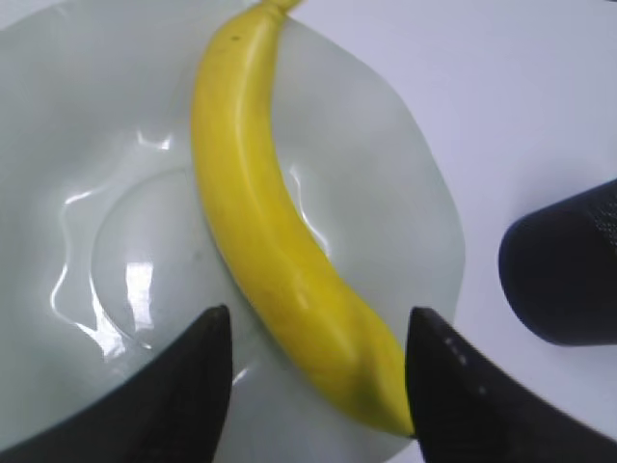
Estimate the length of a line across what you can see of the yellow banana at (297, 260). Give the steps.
True size ~ 16.6 cm
Opposite edges: (228, 21), (341, 411)
Size in pixels = sqrt((341 - 228)**2 + (411 - 21)**2) = 406 px
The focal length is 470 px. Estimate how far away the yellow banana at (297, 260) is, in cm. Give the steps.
Depth = focal length * true size / size in pixels = 470 * 16.6 / 406 = 19.2 cm
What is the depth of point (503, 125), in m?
0.297
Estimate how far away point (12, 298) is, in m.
0.190
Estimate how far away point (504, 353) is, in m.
0.252
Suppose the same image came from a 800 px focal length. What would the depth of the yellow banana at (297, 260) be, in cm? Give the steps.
Depth = focal length * true size / size in pixels = 800 * 16.6 / 406 = 32.7 cm
